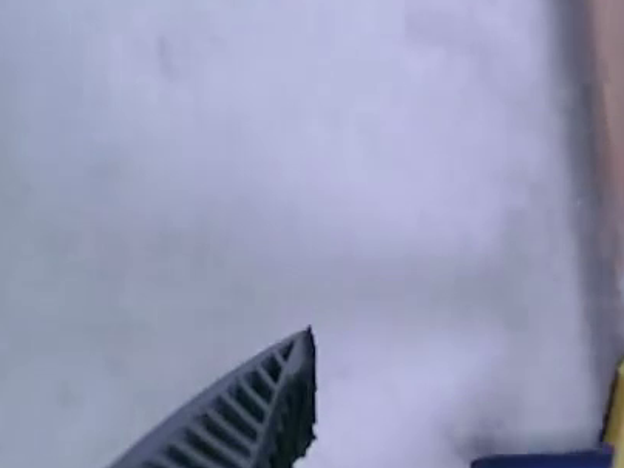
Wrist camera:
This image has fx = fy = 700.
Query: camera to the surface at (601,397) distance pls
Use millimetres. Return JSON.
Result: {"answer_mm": 141}
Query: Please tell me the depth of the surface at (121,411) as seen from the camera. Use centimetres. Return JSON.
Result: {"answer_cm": 15.4}
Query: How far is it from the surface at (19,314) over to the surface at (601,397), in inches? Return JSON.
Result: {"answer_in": 4.9}
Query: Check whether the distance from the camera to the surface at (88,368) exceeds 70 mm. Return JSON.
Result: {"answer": true}
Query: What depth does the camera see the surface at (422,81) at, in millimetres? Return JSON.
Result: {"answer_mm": 137}
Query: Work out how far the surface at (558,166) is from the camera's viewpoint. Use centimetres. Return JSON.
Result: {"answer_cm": 13.6}
